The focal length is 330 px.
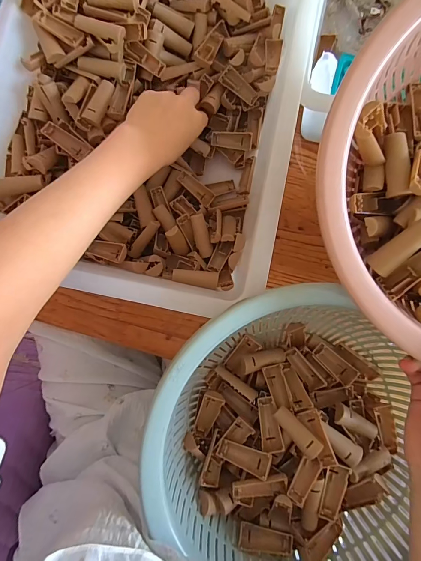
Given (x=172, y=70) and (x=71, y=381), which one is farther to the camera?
(x=71, y=381)

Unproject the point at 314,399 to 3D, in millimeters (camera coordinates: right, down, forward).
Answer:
(113, 128, 366)

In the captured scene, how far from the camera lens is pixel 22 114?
35.7 centimetres

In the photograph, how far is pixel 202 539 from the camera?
305 mm

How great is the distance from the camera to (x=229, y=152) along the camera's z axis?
41.4cm

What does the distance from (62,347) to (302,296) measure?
0.32 metres

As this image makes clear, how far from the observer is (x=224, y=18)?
37.6 centimetres

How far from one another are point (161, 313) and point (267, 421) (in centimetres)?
17.6

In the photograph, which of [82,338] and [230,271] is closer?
[230,271]

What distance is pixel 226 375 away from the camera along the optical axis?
1.159ft

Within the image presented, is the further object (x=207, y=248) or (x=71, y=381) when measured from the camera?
(x=71, y=381)

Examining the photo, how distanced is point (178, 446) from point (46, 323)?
0.23 metres

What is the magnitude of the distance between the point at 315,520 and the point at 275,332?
0.575 feet

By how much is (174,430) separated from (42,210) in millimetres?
224

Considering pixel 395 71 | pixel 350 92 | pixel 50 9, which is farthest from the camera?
pixel 50 9

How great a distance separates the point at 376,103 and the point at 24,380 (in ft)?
1.69

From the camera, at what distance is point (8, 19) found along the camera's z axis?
0.33 meters

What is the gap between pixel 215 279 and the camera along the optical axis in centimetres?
35.7

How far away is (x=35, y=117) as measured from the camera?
35.7 cm

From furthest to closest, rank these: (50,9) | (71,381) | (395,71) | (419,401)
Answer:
(71,381), (50,9), (419,401), (395,71)

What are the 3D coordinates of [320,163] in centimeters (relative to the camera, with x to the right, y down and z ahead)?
(7.6, -8.1, 22.3)

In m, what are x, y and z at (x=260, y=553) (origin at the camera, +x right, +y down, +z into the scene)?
(0.048, 0.259, 0.330)

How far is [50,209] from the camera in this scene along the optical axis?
24.2cm
